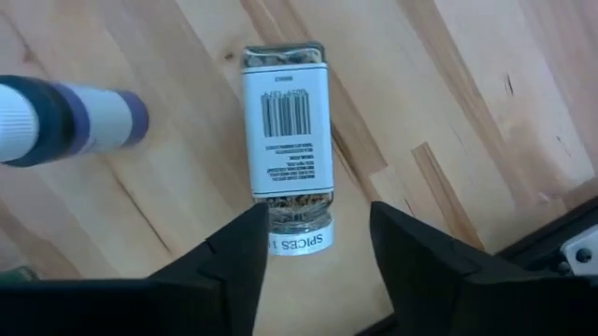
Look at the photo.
**Question:** Whats the length of the spice jar
Answer in a sentence.
**Answer:** At full length, the spice jar measures close to 104 millimetres.

**Question:** Width across the spice jar, please. Answer in a sentence.
**Answer:** The real width of the spice jar is roughly 42 millimetres.

**Question:** Not the pixel distance, the real one: how far is the purple-and-white dropper bottle near [70, 119] from the spice jar near [287, 159]? Answer in a sentence.
**Answer:** The distance of the purple-and-white dropper bottle from the spice jar is about 92 millimetres.

**Question:** Camera distance of the spice jar? Answer in a sentence.
**Answer:** Looking through the camera, the spice jar is about 150 millimetres away.

